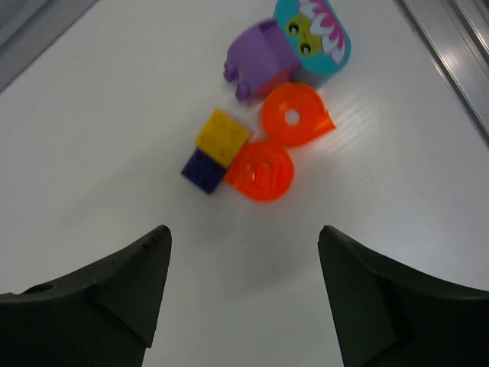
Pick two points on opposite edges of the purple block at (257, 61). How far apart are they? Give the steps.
True size ≈ 4.8 cm
Opposite edges: (228, 80), (288, 42)
Apparent size = √((288 - 228)² + (80 - 42)²) = 71 px
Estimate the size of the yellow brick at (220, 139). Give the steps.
True size ≈ 3.1 cm
Opposite edges: (209, 155), (234, 120)
Apparent size = √((234 - 209)² + (155 - 120)²) = 43 px
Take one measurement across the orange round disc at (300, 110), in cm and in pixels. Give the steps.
True size ≈ 4.7 cm
Opposite edges: (264, 129), (322, 100)
Apparent size = √((322 - 264)² + (129 - 100)²) = 65 px
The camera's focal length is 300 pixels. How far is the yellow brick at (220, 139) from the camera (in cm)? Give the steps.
Depth = focal length · true size / apparent size = 300 · 3.1 / 43 = 21.6 cm
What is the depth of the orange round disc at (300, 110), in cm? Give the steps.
Depth = focal length · true size / apparent size = 300 · 4.7 / 65 = 21.7 cm
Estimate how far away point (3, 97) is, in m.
0.270
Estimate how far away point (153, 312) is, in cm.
12.0
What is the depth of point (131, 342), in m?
0.097
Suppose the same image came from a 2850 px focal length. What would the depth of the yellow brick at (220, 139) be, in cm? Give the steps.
Depth = focal length · true size / apparent size = 2850 · 3.1 / 43 = 205.5 cm
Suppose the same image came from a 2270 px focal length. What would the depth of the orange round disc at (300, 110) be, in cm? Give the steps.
Depth = focal length · true size / apparent size = 2270 · 4.7 / 65 = 164.1 cm
